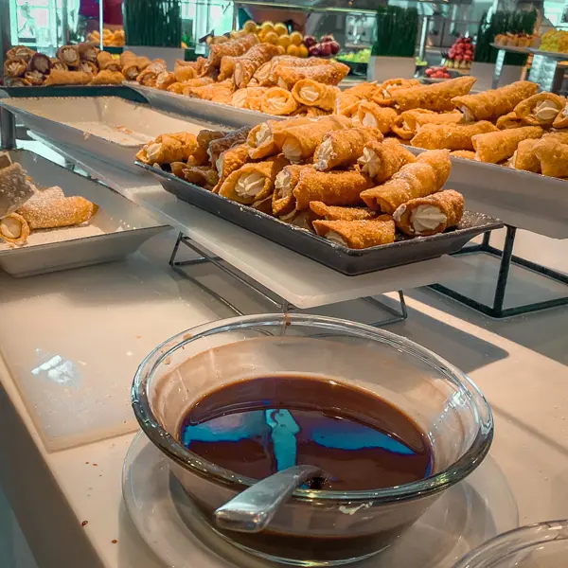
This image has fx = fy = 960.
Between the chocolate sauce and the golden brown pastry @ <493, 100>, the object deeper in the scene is the golden brown pastry.
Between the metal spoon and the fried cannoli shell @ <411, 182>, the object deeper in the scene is the fried cannoli shell.
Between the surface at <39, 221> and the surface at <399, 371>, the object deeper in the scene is the surface at <39, 221>.
